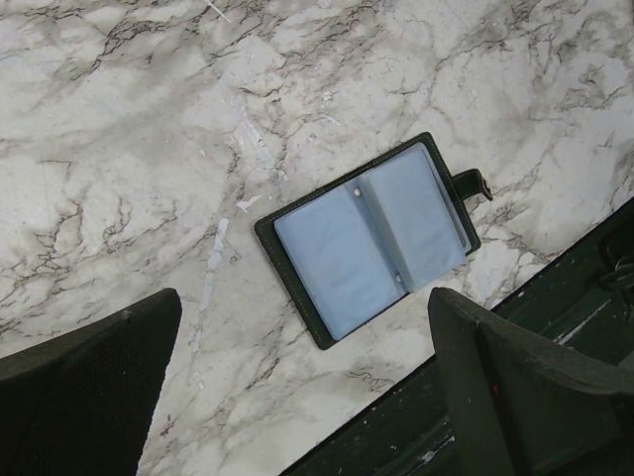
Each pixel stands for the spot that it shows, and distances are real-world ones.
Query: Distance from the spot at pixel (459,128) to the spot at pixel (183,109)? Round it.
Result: Straight line: 0.21 metres.
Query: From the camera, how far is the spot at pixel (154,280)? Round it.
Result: The depth is 0.28 metres.
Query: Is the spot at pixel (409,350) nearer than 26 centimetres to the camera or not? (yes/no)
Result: no
